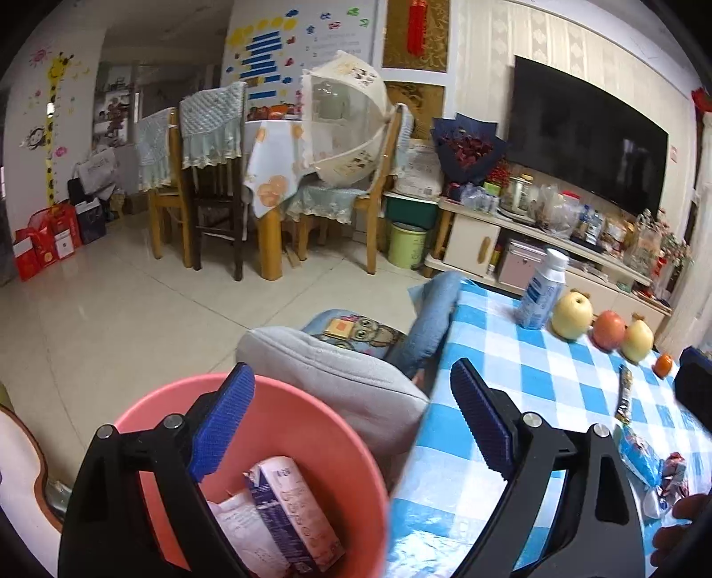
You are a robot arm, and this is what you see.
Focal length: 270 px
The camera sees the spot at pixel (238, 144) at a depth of 873mm.
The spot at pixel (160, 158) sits 1009mm from the camera.
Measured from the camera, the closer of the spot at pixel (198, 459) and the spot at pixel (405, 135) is the spot at pixel (198, 459).
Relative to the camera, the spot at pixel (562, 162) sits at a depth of 1090mm.
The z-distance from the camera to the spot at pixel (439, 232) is 1392mm.
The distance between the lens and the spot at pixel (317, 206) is 1338mm.
